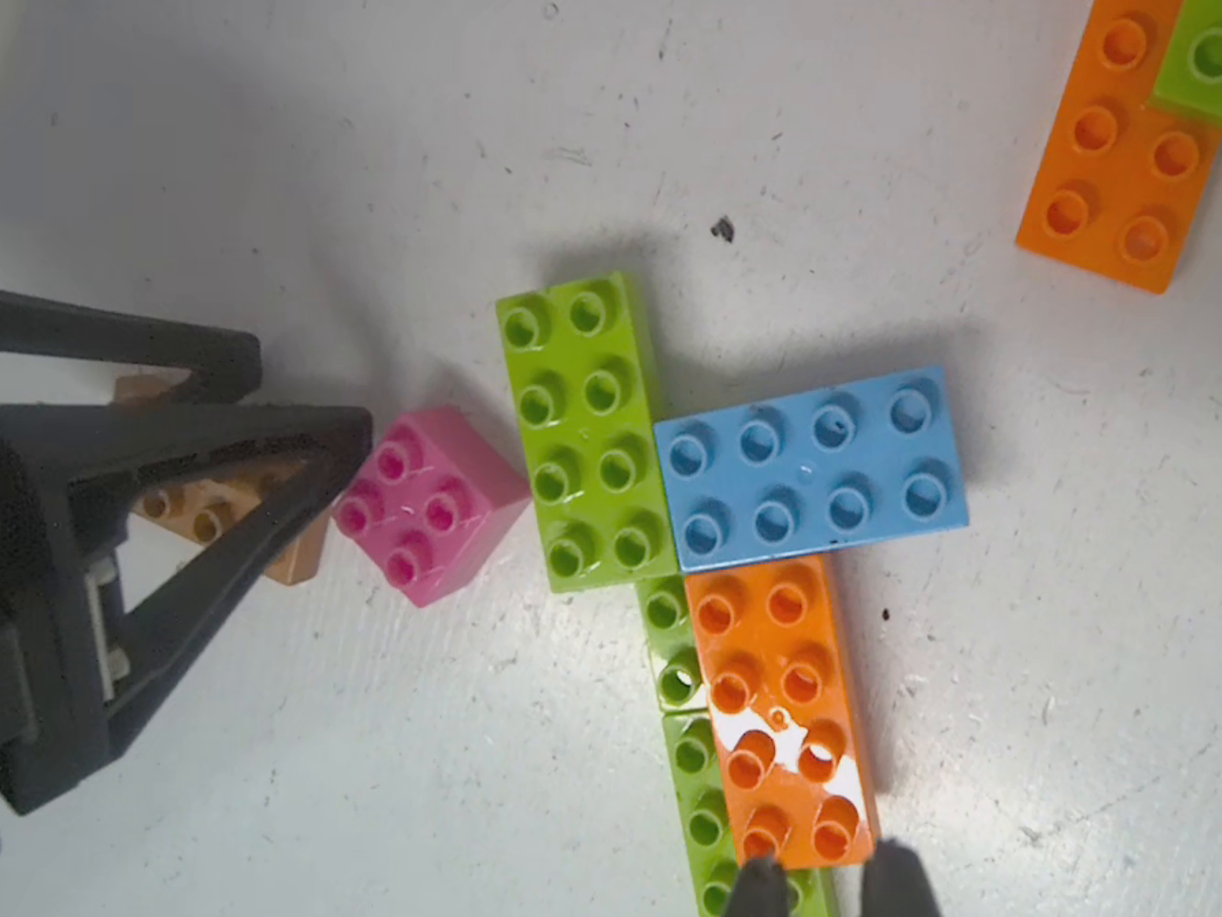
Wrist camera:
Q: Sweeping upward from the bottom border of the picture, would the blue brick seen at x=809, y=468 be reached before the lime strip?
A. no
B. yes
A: A.
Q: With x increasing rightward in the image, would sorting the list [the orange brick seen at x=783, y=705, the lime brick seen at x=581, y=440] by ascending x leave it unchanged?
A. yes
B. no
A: B.
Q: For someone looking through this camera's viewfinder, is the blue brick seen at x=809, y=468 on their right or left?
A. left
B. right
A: B.
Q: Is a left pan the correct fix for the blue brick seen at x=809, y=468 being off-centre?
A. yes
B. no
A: B.
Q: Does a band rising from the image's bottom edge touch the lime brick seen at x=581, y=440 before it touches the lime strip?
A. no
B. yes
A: A.
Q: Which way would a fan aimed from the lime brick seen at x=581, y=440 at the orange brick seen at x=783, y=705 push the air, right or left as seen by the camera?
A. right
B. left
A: A.
